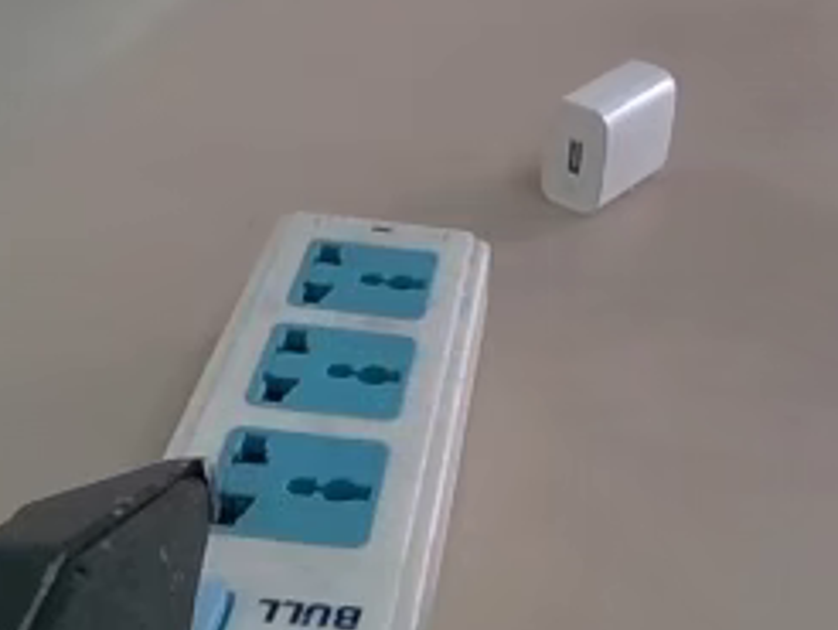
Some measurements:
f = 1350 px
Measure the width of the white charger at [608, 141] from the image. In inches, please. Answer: 2.1 inches
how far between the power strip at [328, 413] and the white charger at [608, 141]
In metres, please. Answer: 0.172 metres
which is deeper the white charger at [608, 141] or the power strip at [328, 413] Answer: the white charger
